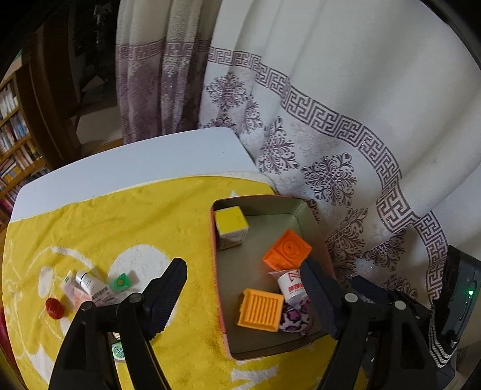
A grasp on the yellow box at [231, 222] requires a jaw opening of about 0.05 m.
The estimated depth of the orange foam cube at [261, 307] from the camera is 0.22 m.
